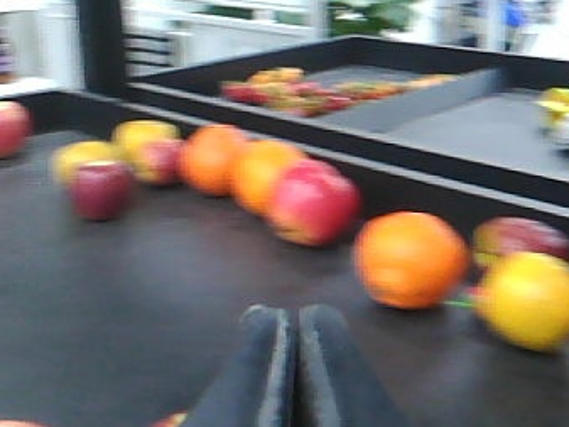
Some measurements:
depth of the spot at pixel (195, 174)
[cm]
About 109.2 centimetres.

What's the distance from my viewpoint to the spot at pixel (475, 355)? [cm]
About 72.0 centimetres.

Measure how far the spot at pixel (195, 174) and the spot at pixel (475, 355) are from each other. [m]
0.496 metres

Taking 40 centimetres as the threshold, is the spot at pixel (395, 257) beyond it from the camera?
Yes.

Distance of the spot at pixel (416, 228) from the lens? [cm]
77.5 centimetres.

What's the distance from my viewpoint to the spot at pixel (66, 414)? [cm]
The depth is 63.9 centimetres.

